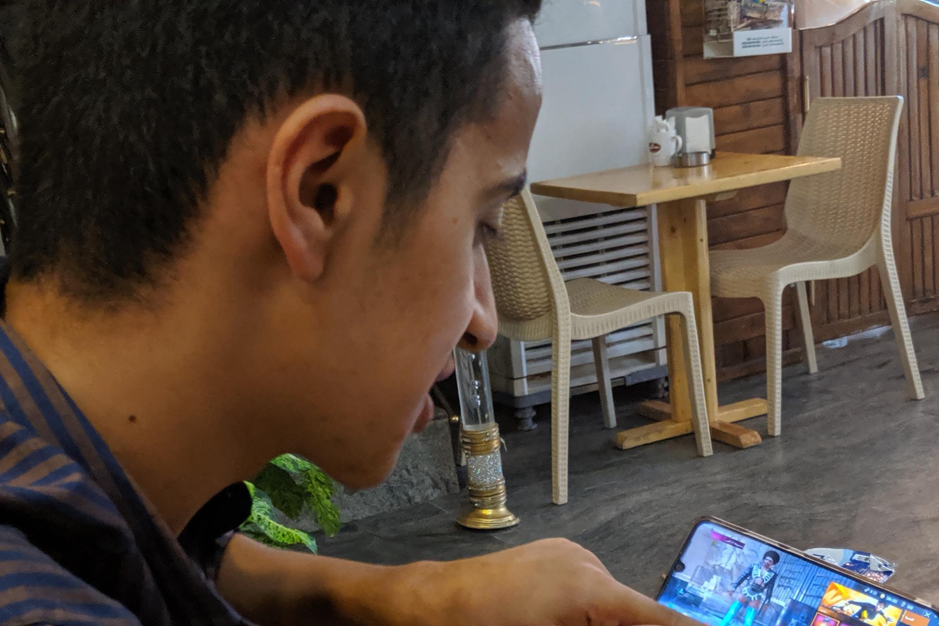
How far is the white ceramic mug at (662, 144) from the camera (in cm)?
392.8
